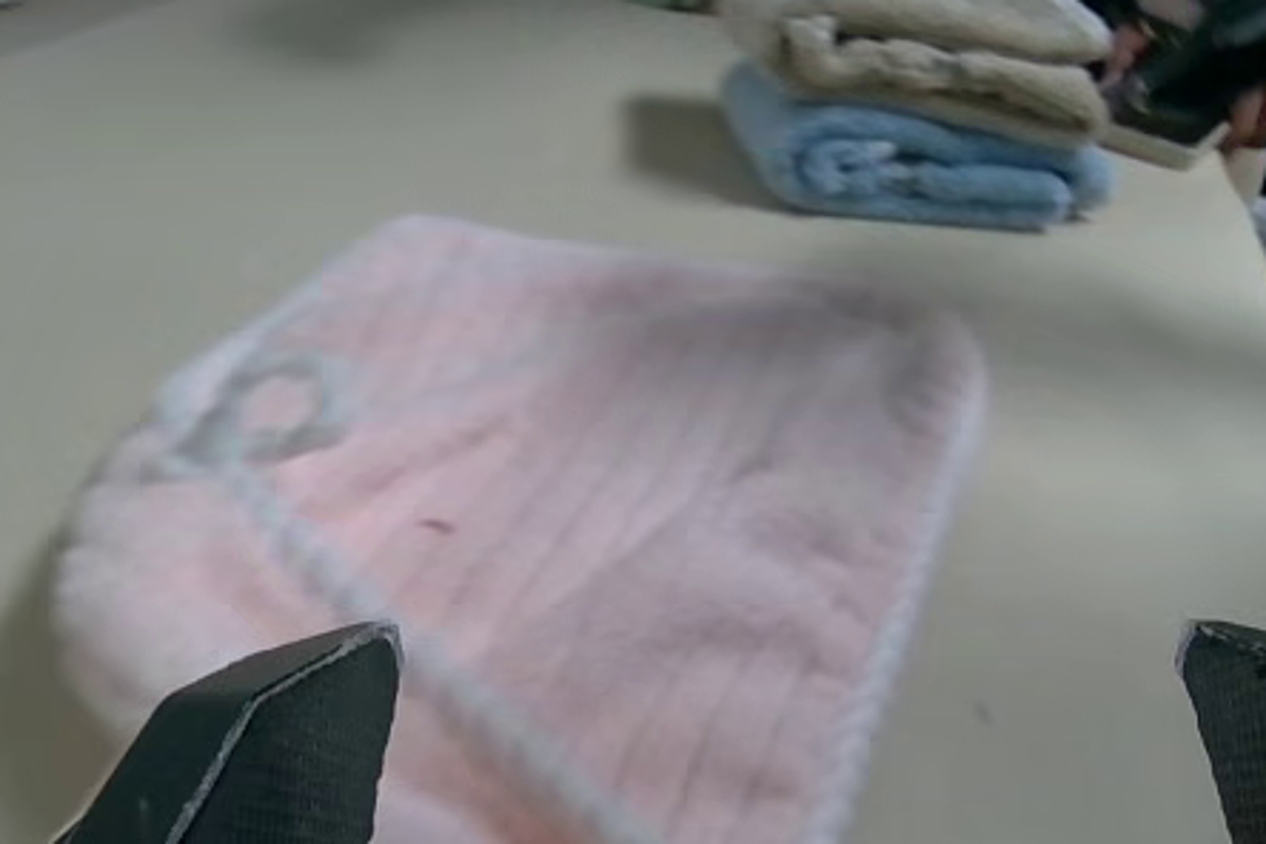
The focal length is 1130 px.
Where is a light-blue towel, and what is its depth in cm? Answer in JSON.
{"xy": [916, 161], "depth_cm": 49.3}
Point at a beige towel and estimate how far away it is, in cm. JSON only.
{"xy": [916, 32], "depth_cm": 48.3}
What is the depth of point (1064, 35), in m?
0.494
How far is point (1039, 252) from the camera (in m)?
0.480
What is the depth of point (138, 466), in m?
0.240
